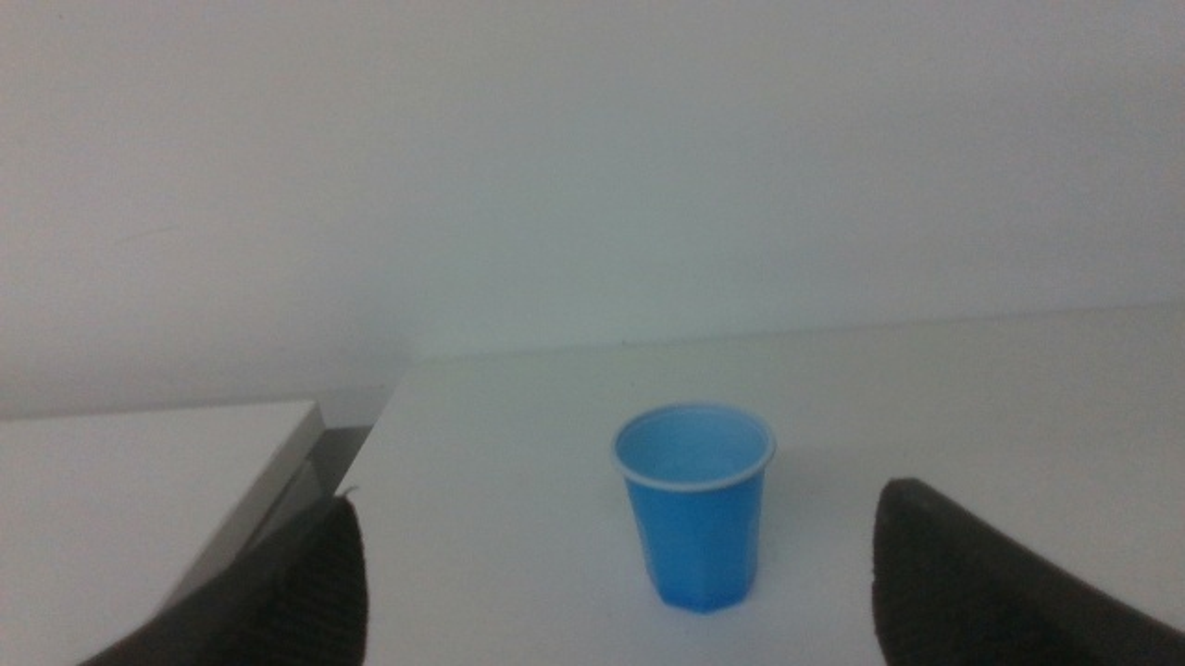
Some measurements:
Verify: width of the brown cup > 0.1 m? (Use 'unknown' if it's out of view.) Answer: unknown
